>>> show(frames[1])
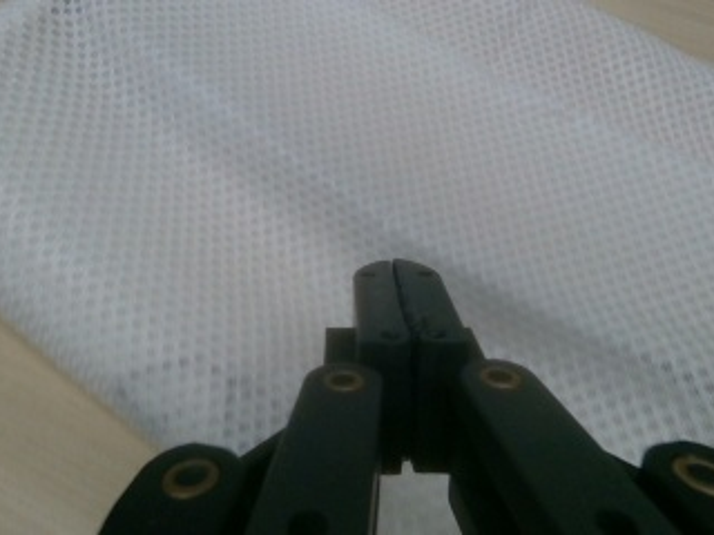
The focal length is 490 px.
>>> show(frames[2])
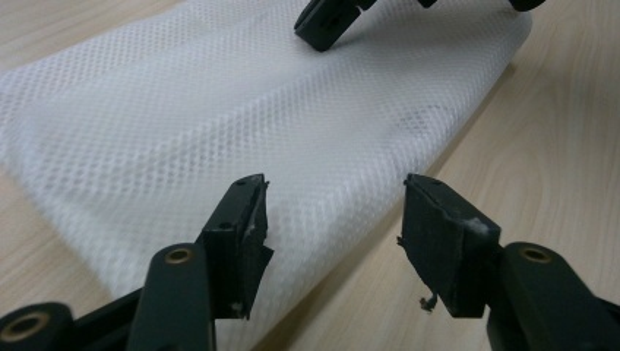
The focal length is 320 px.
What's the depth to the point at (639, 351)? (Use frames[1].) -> Roughly 14.8 centimeters.
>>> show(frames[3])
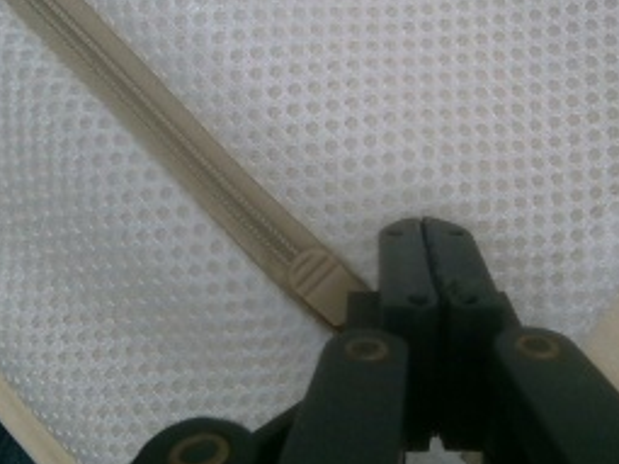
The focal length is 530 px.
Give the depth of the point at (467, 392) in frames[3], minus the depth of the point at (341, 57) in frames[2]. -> -15.3 centimeters.
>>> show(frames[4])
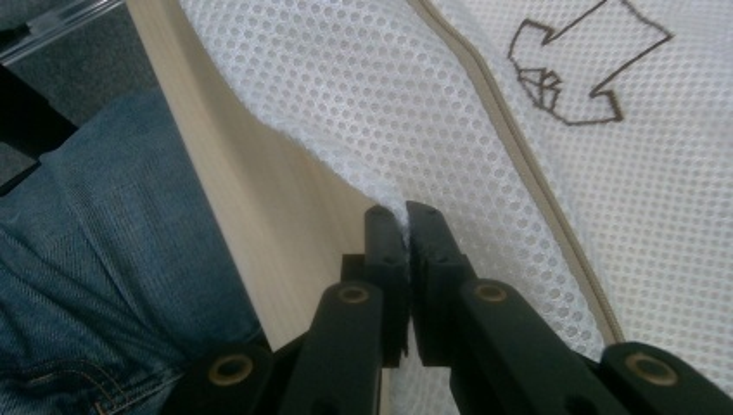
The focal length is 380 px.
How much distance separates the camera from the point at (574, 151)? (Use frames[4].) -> Roughly 15.9 centimeters.
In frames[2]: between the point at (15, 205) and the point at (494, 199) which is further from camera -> The point at (494, 199).
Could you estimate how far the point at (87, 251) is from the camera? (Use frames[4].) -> Roughly 22.3 centimeters.
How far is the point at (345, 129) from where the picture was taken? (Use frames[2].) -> Roughly 18.6 centimeters.
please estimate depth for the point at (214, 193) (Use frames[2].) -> Roughly 15.3 centimeters.
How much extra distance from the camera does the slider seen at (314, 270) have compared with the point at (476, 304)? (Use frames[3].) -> Roughly 2.5 centimeters.
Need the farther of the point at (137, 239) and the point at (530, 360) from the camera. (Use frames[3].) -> The point at (137, 239).
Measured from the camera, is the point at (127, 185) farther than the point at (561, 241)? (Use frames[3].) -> Yes.
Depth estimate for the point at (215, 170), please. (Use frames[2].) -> Roughly 16.5 centimeters.
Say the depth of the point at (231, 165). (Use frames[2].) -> Roughly 16.8 centimeters.
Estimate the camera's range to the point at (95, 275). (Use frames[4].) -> Roughly 22.2 centimeters.
